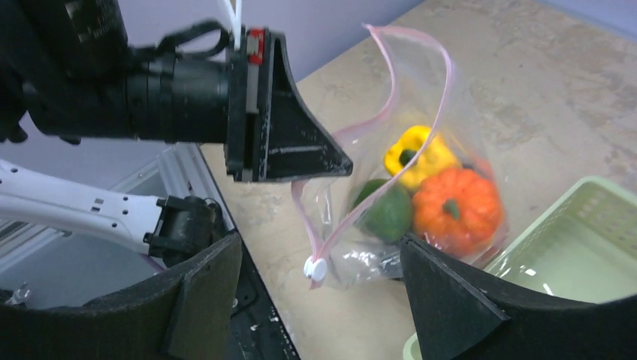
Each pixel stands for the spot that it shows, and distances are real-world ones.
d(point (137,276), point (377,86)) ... 547 millimeters.
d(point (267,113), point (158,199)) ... 265 millimeters.
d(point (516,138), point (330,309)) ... 374 millimeters.
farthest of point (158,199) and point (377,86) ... Point (377,86).
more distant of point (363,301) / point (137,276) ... Point (137,276).
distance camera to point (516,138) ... 491 millimeters.
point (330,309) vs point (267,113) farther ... Point (330,309).
